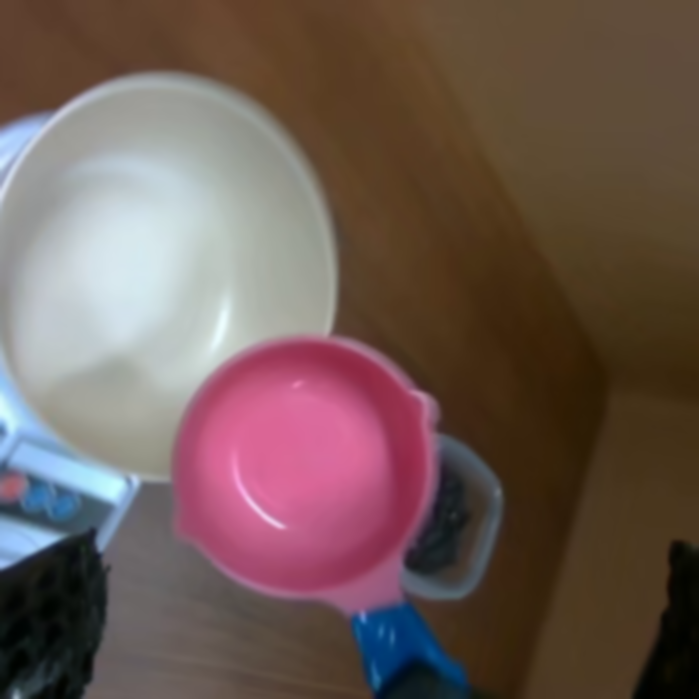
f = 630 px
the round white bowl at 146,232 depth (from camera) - 0.311m
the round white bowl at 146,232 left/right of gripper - left
